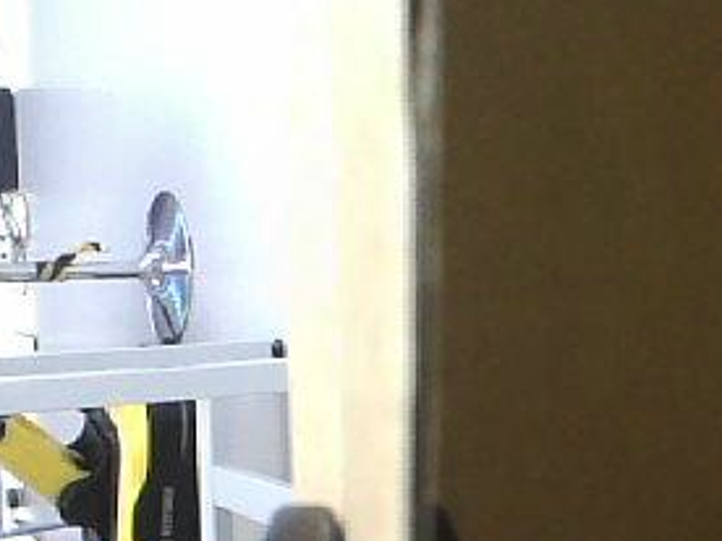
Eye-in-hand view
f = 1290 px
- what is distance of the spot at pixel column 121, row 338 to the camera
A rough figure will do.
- 414 cm or so.
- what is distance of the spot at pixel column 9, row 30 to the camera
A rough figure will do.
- 528 cm or so.
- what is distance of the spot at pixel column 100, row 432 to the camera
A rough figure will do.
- 367 cm or so.
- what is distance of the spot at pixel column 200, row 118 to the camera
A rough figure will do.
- 351 cm or so.
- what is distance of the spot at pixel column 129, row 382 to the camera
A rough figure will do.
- 194 cm or so.
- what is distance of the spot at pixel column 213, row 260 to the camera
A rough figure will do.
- 346 cm or so.
